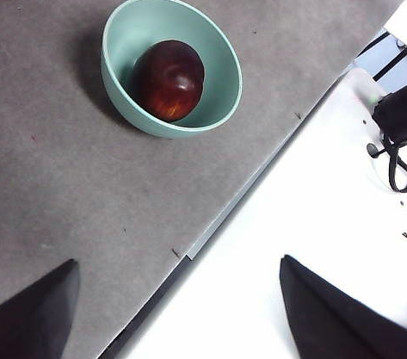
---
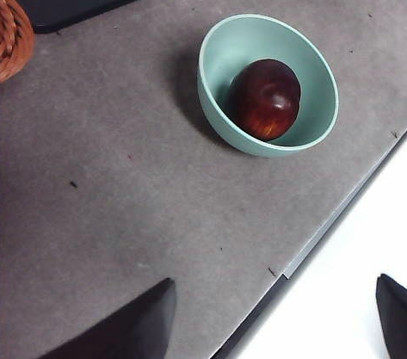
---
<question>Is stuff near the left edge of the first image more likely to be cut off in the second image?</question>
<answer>no</answer>
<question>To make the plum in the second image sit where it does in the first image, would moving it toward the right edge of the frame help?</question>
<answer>no</answer>
